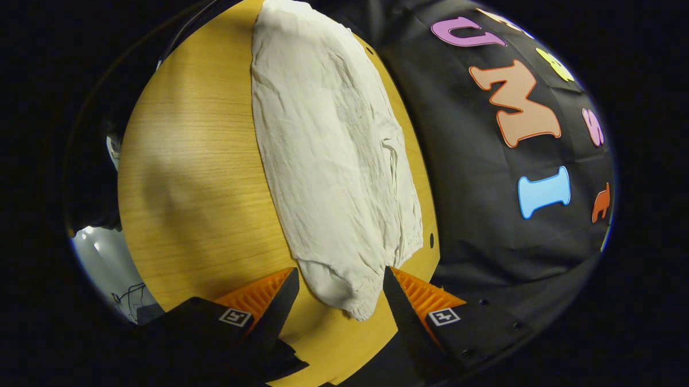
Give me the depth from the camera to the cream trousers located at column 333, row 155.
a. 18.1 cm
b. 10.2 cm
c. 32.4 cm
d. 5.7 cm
a
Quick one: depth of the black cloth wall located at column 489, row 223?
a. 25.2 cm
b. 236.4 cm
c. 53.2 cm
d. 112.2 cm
c
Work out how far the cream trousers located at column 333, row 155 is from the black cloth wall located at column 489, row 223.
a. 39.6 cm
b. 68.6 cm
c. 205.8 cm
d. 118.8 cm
b
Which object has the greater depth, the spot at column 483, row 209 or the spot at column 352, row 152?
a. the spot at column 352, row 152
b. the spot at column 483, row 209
b
